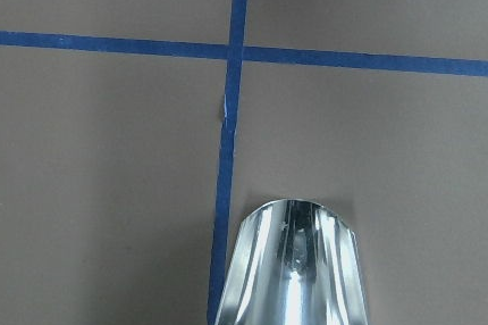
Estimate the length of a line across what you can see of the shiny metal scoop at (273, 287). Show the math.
Actual size ~ 8.6 cm
Edge pixels: (224, 287), (363, 287)
Size in the image = 363 - 224 = 139 px
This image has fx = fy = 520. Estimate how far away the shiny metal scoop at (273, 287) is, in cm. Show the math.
Depth = focal length * actual size / size in the image = 520 * 8.6 / 139 = 32.2 cm
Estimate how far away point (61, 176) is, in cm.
36.4
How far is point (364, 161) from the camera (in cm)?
33.9
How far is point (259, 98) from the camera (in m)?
0.35
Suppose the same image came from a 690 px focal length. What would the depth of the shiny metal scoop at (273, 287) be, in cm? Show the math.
Depth = focal length * actual size / size in the image = 690 * 8.6 / 139 = 42.7 cm
